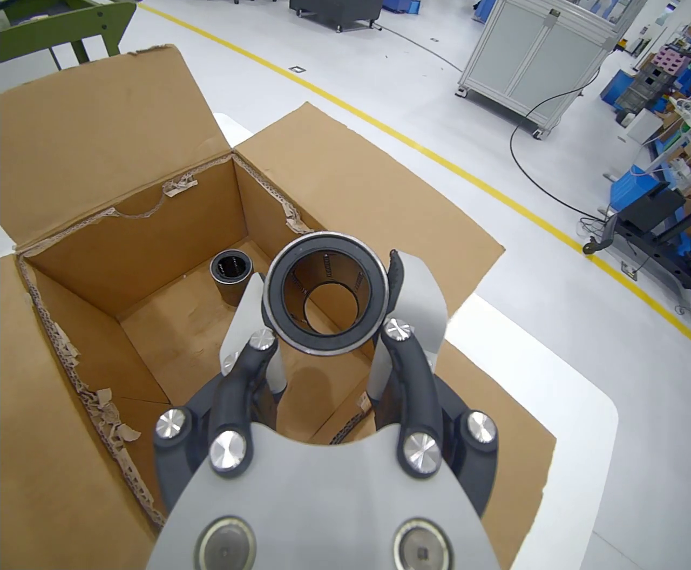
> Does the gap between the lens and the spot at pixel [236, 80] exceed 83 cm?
Yes.
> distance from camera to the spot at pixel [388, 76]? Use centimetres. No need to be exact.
246 cm.
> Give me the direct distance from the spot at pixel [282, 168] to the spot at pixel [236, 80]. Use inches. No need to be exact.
94 in.
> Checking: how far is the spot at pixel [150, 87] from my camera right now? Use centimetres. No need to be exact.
25 cm.
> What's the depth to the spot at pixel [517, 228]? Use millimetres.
1542 mm.
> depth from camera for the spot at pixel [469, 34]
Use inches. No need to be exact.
147 in.
